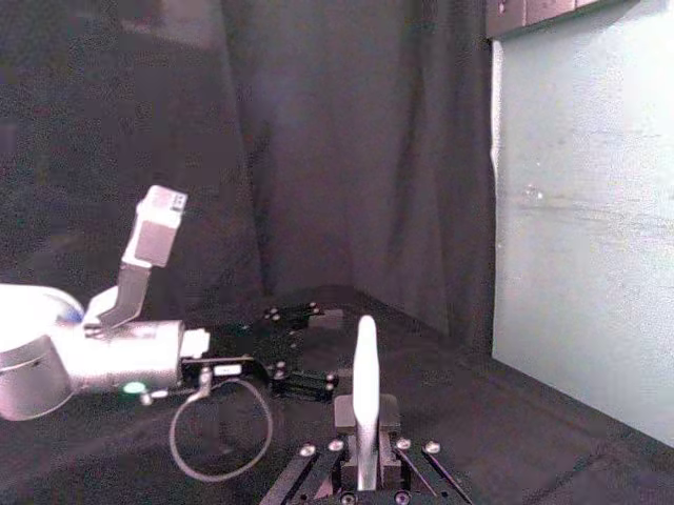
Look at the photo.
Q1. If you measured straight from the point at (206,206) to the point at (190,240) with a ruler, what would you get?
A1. 6.9 cm

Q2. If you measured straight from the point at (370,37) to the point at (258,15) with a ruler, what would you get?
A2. 20.4 cm

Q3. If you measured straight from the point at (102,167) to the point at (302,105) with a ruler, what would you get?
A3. 36.0 cm

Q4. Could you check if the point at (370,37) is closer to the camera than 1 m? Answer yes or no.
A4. yes

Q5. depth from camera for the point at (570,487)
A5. 34.3 cm

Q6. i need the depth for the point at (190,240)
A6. 75.4 cm

